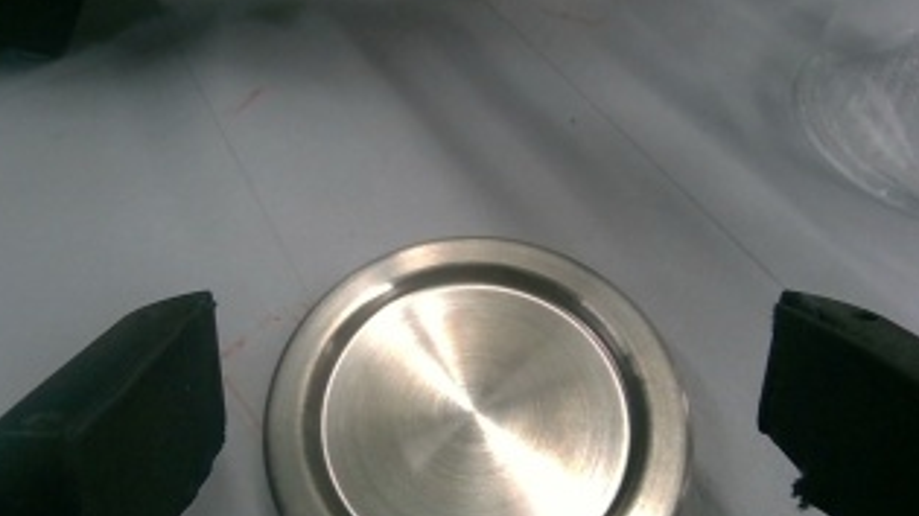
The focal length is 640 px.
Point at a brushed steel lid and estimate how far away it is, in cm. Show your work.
Position in the image: (479, 409)
Edges: (266, 435), (687, 435)
Span in pixels = 687 − 266 = 421 px
True span ≈ 6.9 cm
Distance from the camera = focal length × true span / span in pixels = 640 × 6.9 / 421 = 10.5 cm
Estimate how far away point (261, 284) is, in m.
0.145
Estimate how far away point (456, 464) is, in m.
0.103
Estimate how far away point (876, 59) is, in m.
0.179
